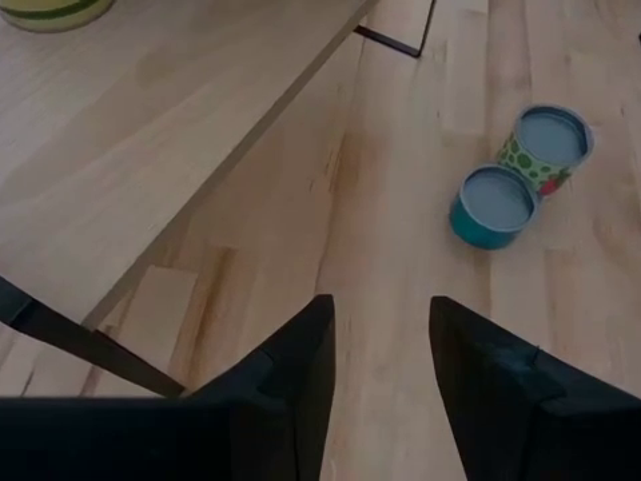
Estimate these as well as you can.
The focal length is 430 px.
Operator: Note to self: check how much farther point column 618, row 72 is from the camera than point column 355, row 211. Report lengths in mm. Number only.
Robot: 85
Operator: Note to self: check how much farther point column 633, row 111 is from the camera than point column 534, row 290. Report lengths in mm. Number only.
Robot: 91
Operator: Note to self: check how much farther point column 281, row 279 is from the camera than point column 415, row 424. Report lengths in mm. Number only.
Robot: 49
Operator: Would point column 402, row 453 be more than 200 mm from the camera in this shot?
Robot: Yes.
